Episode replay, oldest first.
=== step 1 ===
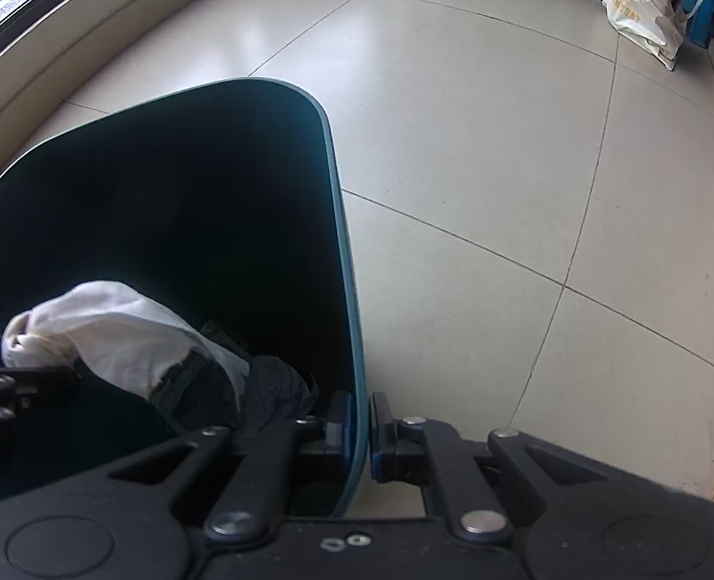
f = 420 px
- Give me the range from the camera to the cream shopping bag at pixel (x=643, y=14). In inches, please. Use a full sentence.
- The camera is separated from the cream shopping bag at pixel (x=643, y=14) by 23.6 in.
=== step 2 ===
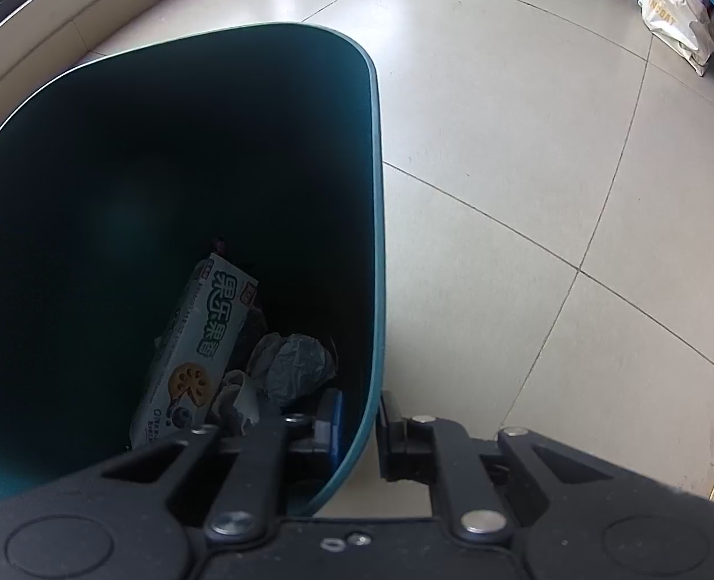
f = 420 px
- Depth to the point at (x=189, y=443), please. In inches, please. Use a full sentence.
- From the lens, the point at (x=189, y=443) is about 3.1 in away.
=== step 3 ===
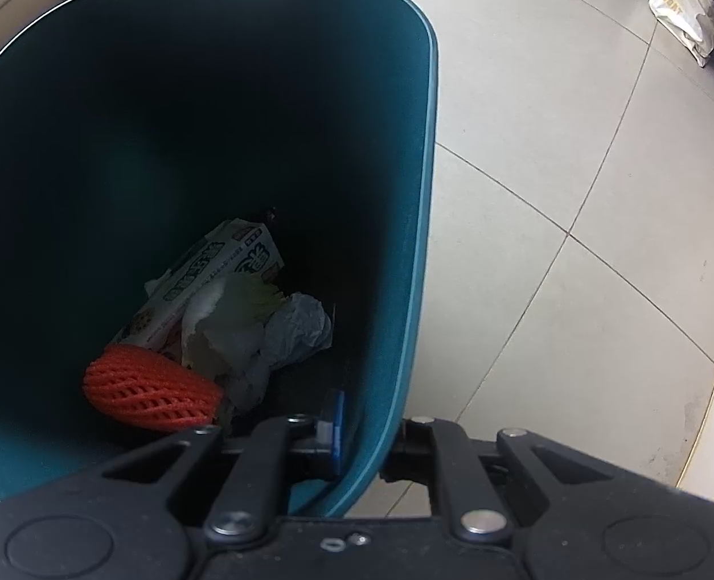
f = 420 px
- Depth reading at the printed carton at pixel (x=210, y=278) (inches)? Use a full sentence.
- From where the picture was taken, the printed carton at pixel (x=210, y=278) is about 11.3 in away.
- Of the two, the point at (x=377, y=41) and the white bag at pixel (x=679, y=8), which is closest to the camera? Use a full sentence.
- Between the point at (x=377, y=41) and the white bag at pixel (x=679, y=8), the one more in the foreground is the point at (x=377, y=41).
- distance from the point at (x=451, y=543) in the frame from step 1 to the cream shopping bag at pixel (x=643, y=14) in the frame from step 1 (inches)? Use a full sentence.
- The actual distance between the point at (x=451, y=543) in the frame from step 1 and the cream shopping bag at pixel (x=643, y=14) in the frame from step 1 is close to 39.6 in.
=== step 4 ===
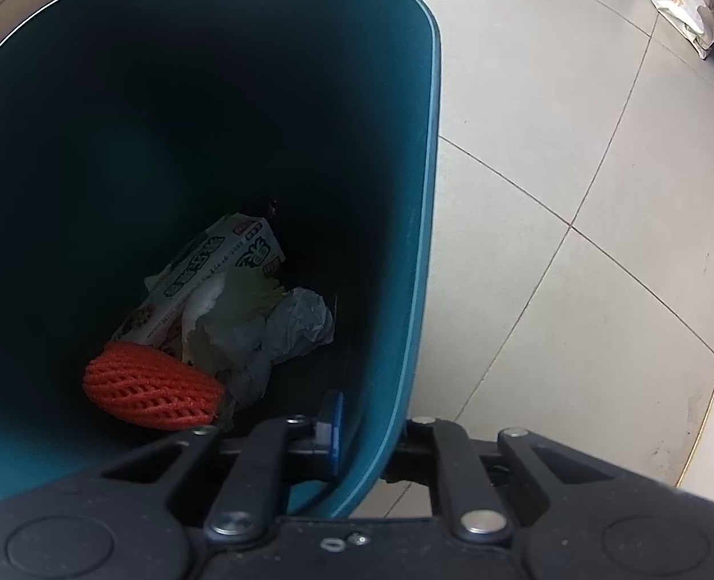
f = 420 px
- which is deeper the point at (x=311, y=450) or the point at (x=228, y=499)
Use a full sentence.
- Comparing the point at (x=311, y=450) with the point at (x=228, y=499), the object at greater depth is the point at (x=311, y=450).
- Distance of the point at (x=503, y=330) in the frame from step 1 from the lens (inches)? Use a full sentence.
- Judging by eye, the point at (x=503, y=330) in the frame from step 1 is 16.2 in from the camera.
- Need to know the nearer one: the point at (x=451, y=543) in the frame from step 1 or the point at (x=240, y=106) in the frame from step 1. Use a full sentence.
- Looking at the point at (x=451, y=543) in the frame from step 1 and the point at (x=240, y=106) in the frame from step 1, what sits nearer the lens is the point at (x=451, y=543) in the frame from step 1.
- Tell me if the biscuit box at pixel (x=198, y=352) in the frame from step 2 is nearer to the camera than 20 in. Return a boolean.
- true
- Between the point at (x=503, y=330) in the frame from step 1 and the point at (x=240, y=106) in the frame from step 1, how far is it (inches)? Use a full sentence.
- The Euclidean distance from the point at (x=240, y=106) in the frame from step 1 to the point at (x=503, y=330) in the frame from step 1 measures 13.0 in.
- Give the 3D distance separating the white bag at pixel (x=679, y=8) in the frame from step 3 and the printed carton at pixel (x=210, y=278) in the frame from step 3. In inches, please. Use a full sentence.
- The white bag at pixel (x=679, y=8) in the frame from step 3 and the printed carton at pixel (x=210, y=278) in the frame from step 3 are 39.6 in apart.
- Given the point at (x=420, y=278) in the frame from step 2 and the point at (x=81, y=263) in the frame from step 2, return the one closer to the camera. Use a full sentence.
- Of the point at (x=420, y=278) in the frame from step 2 and the point at (x=81, y=263) in the frame from step 2, nearest the camera position is the point at (x=81, y=263) in the frame from step 2.
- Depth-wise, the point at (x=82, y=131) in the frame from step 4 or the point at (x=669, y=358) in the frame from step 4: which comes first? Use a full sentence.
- Between the point at (x=669, y=358) in the frame from step 4 and the point at (x=82, y=131) in the frame from step 4, the nearer to the camera turns out to be the point at (x=82, y=131) in the frame from step 4.
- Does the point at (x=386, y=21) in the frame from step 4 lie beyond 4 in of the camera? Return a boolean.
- true
